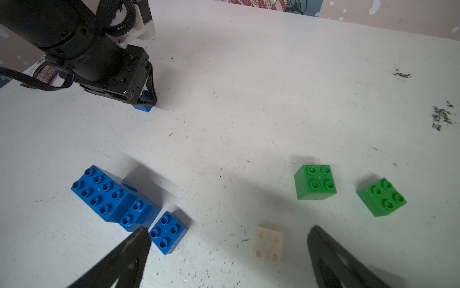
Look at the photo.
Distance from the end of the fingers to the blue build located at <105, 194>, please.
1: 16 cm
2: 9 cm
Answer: 1
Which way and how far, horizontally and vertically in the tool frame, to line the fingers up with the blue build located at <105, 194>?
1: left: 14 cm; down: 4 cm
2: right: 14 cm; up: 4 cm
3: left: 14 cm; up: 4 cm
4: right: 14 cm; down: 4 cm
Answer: 1
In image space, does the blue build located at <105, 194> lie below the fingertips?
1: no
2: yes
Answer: 1
